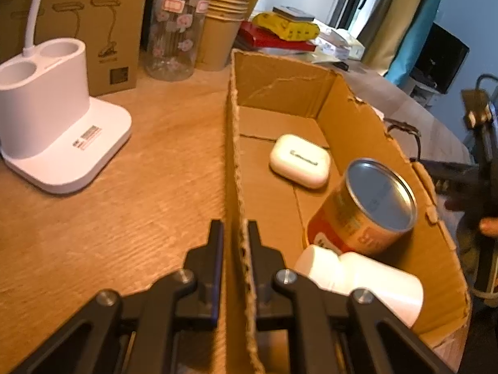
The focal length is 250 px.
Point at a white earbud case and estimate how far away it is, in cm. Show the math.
Location: (300, 159)
Edge pixels: (272, 148), (329, 174)
Span in pixels = √((329 - 272)² + (174 - 148)²) = 63 px
Actual span ≈ 5.3 cm
Distance from the camera = focal length × actual span / span in pixels = 250 × 5.3 / 63 = 21.0 cm
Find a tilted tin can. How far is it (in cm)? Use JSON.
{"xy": [365, 208], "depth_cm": 11.5}
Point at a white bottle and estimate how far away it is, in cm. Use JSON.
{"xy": [361, 280], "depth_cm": 9.7}
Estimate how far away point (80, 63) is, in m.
0.16
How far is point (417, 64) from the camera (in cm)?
132.5
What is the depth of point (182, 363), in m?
0.10
